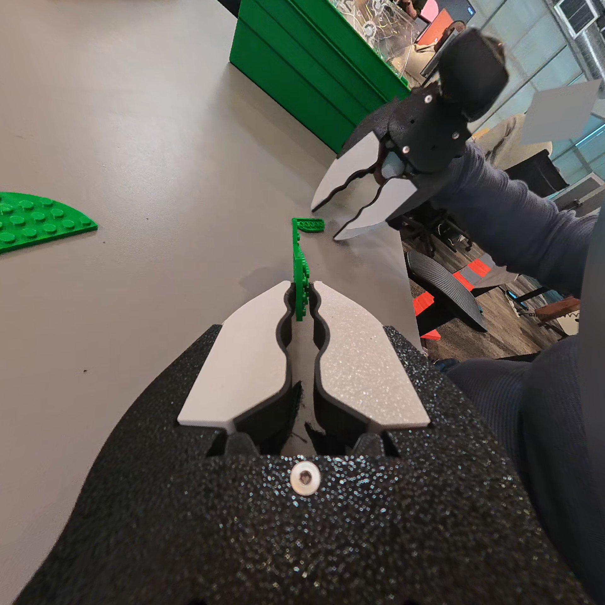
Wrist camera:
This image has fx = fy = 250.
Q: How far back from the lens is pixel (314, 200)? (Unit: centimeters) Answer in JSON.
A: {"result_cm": 27.6}
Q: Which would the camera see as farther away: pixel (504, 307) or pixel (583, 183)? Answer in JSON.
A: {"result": "pixel (504, 307)"}
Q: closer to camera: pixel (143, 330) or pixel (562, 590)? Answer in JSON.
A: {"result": "pixel (562, 590)"}
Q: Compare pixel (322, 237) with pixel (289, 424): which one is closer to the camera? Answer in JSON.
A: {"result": "pixel (289, 424)"}
